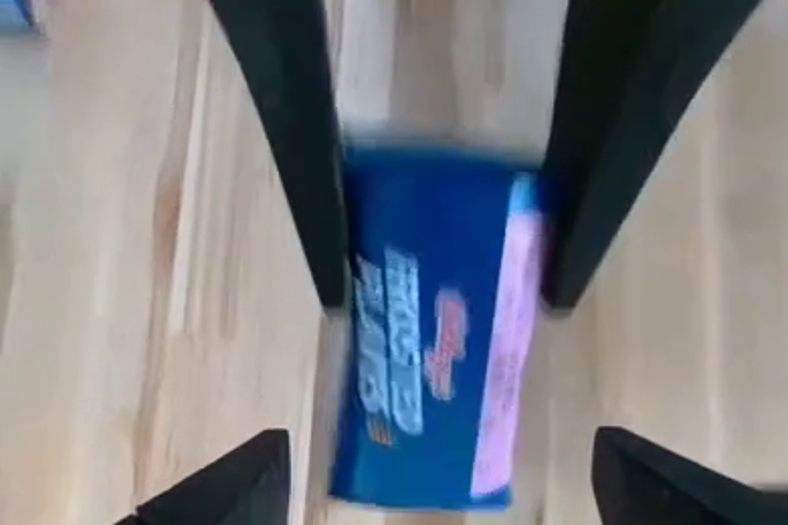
The forward distance from the fingertips along the approach axis to the blue cereal box near (445, 208) is 13 millimetres.
Before approaching the blue cereal box near (445, 208), the arm must first move 1 millimetre left and 38 millimetres up.
